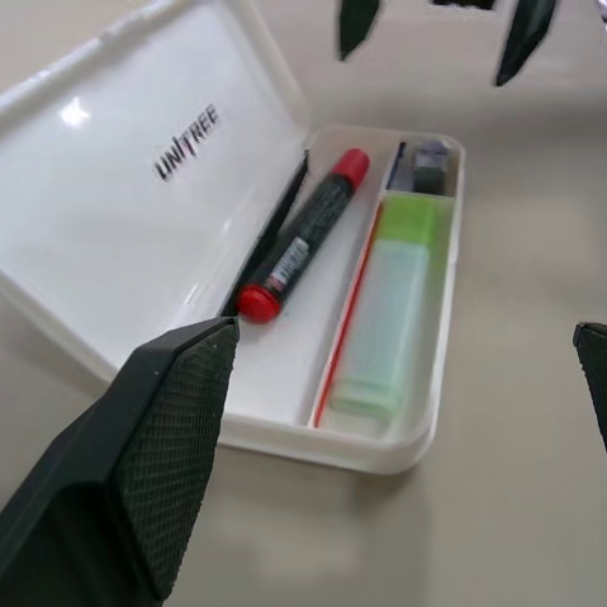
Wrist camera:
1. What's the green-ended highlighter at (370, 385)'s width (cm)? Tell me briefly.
Something like 2.7 centimetres.
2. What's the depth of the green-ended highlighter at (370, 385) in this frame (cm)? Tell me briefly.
About 17.9 centimetres from the camera.
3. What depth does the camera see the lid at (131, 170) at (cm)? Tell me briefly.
17.4 centimetres.
